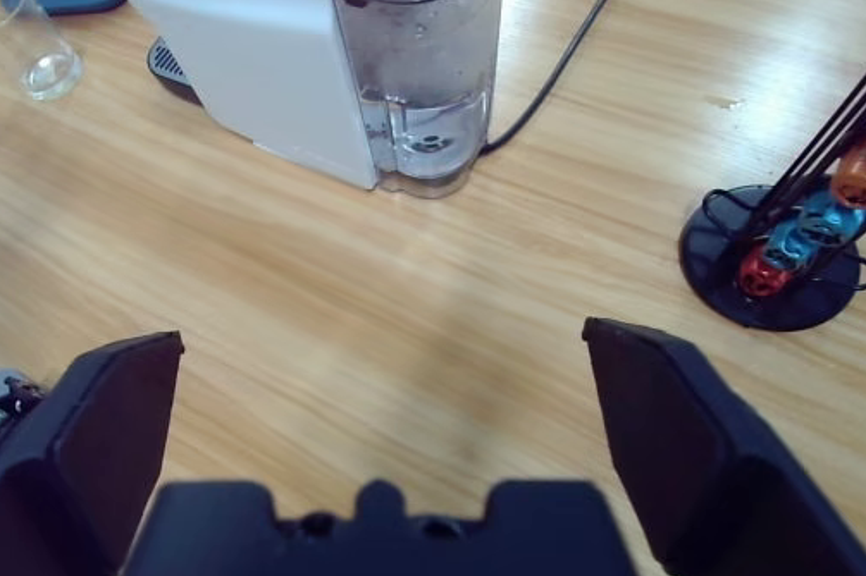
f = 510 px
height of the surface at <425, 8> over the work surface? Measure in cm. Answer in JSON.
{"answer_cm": 16.2}

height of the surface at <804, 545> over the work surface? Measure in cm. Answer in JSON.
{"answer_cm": 27.7}

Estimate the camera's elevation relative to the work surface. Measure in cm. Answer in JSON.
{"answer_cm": 35.0}

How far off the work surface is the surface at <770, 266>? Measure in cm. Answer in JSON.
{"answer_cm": 4.5}

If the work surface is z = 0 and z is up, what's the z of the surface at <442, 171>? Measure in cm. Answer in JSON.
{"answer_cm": 2.9}

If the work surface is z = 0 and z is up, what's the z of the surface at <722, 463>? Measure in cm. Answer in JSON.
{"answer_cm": 27.2}

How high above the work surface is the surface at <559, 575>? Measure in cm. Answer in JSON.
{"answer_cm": 29.4}

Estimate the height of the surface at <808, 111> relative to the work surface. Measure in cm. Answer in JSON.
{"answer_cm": 0.0}

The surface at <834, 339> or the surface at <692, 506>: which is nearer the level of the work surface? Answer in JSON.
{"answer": "surface at <834, 339>"}

